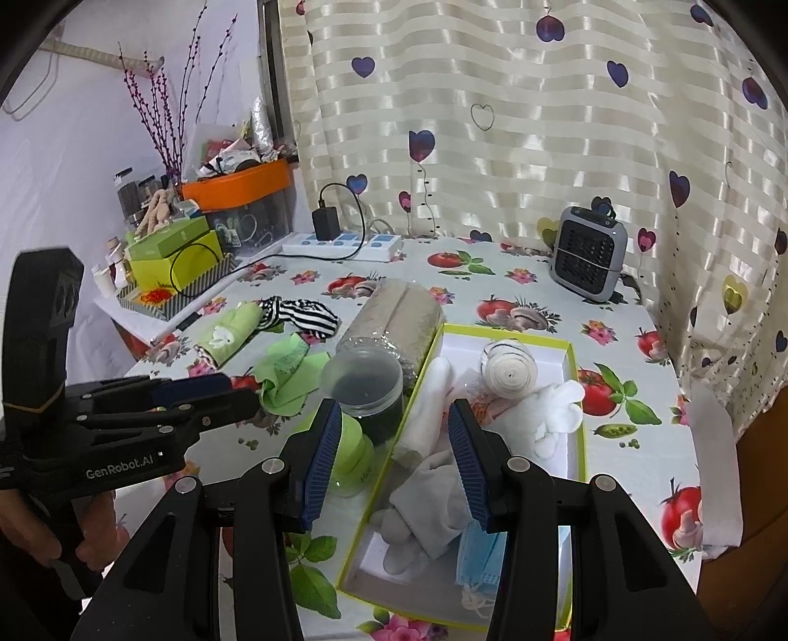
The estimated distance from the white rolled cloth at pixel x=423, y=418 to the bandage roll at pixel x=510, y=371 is 7.7 cm.
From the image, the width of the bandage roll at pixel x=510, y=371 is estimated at 4.5 cm.
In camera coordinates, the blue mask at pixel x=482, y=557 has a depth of 14.2 cm.
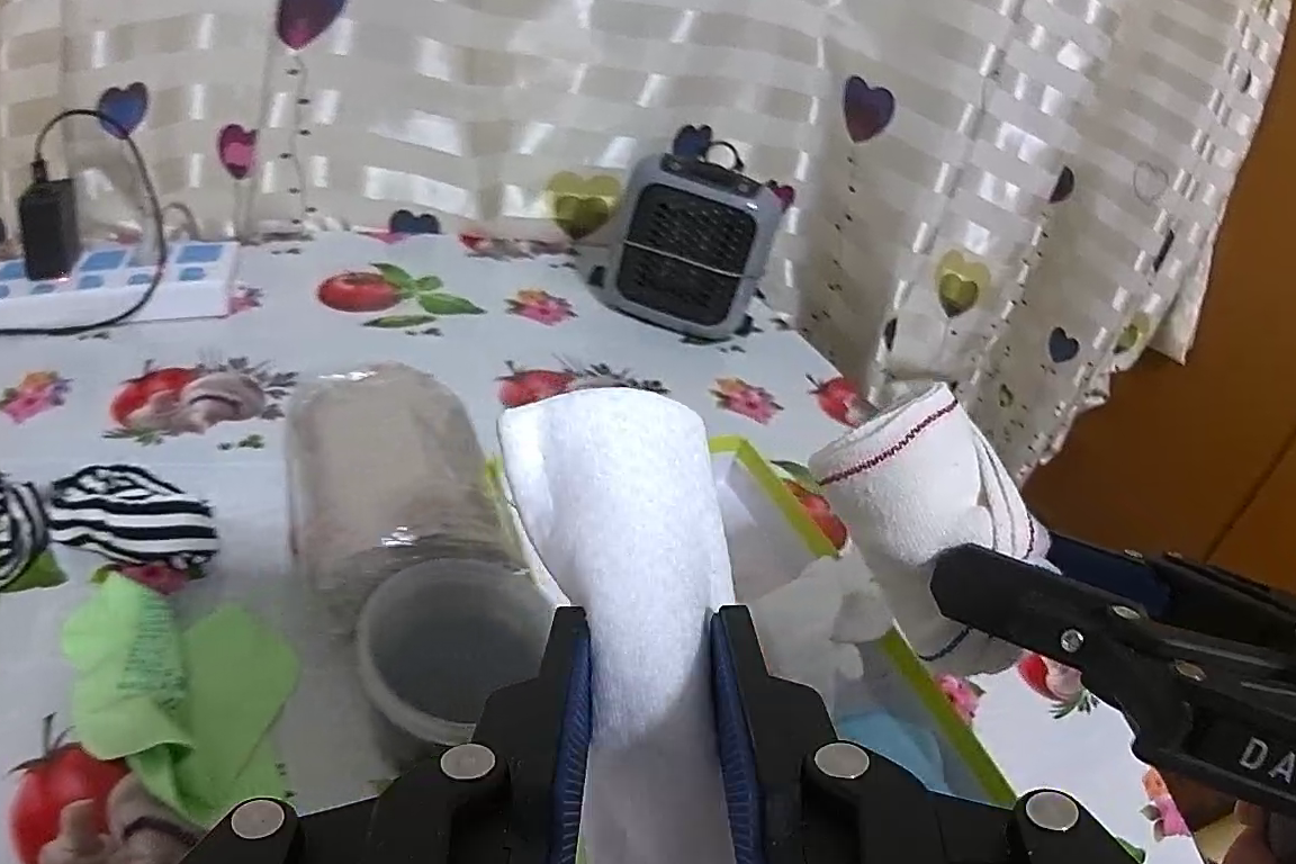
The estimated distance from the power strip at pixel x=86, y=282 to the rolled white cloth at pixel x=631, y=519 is 47.9 cm.
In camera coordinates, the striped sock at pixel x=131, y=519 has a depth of 23.0 cm.
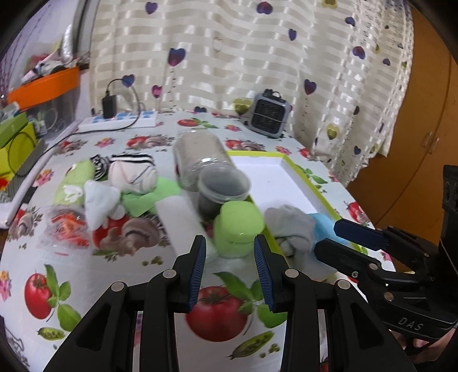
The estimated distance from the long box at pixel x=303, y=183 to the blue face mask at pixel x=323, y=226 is 13.2 cm.
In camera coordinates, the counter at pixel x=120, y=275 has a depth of 16.3 cm.
